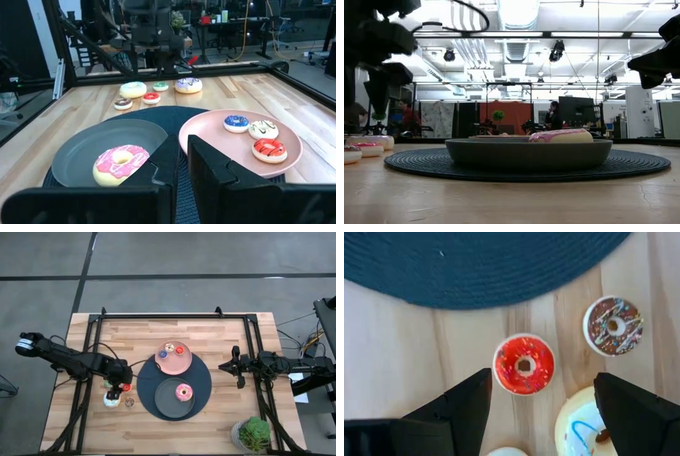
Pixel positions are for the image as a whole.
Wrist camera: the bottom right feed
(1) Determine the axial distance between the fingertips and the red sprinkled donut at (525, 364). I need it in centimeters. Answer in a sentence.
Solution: Looking down the gripper's axis, the fingertips are behind the red sprinkled donut at (525, 364) by 5.5 cm.
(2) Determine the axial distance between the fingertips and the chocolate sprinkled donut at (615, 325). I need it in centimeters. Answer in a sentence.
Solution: Looking down the gripper's axis, the fingertips are behind the chocolate sprinkled donut at (615, 325) by 6.8 cm.
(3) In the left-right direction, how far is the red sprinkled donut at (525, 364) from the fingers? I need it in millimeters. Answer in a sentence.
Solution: In the left-right direction, the red sprinkled donut at (525, 364) is displaced from the claw by 11 mm to the left.
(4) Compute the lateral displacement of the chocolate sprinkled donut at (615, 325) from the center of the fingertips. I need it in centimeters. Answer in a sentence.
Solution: Measured left/right from the fingertips, the chocolate sprinkled donut at (615, 325) sits 6.2 cm to the right.
